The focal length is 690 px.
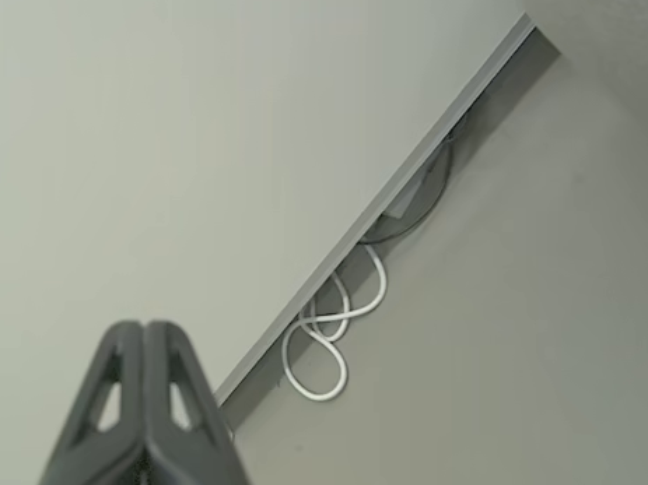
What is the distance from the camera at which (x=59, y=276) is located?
74.9 centimetres

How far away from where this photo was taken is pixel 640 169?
683 mm

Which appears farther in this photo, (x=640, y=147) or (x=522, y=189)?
(x=522, y=189)

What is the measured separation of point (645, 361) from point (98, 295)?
0.542 m

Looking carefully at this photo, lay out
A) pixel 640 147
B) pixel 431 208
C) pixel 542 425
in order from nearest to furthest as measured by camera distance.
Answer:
pixel 542 425 → pixel 640 147 → pixel 431 208

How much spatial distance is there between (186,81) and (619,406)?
0.478 m

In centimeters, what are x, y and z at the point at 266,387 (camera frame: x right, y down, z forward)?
(-8.0, 20.3, 95.6)

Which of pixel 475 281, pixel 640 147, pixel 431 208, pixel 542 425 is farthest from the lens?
pixel 431 208

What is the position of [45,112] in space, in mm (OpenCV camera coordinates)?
(-278, -135, 660)

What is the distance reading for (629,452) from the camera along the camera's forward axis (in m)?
0.564

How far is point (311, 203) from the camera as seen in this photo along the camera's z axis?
0.806 metres

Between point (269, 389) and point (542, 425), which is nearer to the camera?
point (542, 425)

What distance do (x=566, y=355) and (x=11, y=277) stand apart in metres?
0.568

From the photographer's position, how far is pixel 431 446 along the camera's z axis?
70.2cm

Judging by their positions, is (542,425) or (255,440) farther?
(255,440)

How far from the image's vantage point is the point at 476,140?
2.840ft

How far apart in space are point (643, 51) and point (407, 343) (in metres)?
0.487

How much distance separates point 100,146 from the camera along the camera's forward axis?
69.3 cm

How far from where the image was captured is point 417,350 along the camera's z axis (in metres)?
0.778

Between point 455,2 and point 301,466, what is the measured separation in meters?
0.535

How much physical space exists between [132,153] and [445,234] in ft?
1.196

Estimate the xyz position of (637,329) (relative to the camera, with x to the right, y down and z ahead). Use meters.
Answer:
(0.242, 0.071, 0.609)

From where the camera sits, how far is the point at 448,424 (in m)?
0.701
